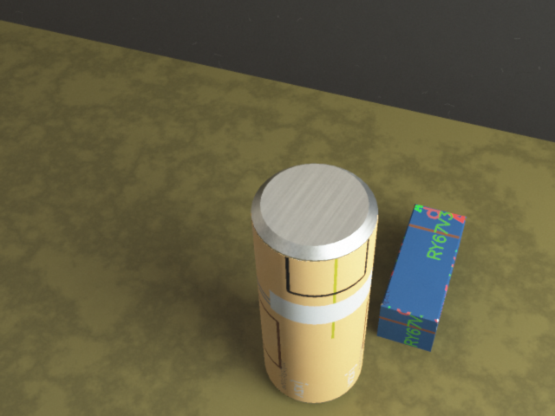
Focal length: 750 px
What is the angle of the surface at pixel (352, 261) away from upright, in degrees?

0

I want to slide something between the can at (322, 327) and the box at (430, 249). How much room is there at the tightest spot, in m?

0.013

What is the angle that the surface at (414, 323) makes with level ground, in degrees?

90

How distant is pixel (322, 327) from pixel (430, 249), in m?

0.112

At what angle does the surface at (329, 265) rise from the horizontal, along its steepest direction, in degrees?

90

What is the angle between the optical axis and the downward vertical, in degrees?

40

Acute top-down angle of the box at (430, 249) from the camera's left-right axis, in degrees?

70

